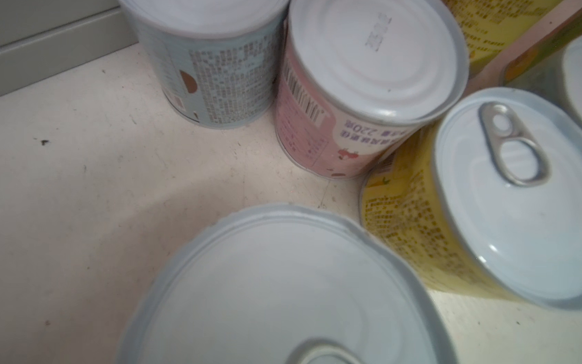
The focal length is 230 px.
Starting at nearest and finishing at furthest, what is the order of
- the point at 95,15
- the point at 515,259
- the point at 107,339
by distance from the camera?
the point at 515,259
the point at 107,339
the point at 95,15

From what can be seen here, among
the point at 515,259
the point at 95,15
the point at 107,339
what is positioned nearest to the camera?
the point at 515,259

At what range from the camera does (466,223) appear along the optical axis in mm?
79

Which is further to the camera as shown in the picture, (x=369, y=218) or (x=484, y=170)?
(x=369, y=218)

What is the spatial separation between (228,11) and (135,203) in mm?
97

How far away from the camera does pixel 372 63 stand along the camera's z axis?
0.091 metres

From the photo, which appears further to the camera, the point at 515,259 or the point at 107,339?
the point at 107,339

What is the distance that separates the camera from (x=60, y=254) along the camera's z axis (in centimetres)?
10.7

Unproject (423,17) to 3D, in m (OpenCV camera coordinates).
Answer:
(0.057, -0.067, 0.102)

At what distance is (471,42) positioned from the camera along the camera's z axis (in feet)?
0.492

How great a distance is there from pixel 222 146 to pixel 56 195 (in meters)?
0.086

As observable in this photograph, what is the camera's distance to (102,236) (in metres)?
0.112

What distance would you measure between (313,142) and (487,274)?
78 mm

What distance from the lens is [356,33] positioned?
94 mm

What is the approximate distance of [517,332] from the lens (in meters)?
0.132

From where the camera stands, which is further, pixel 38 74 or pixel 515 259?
pixel 38 74

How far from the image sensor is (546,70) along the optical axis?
0.357 ft

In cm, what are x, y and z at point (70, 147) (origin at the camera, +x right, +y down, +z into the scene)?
(-11.9, -1.8, 12.1)

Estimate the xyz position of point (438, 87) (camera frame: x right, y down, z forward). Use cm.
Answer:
(5.8, -3.5, 9.3)

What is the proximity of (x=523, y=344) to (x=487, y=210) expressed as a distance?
107 millimetres

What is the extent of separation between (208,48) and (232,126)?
5.3cm

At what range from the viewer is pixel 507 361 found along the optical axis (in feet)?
0.414

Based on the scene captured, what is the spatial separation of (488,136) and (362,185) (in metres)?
0.060
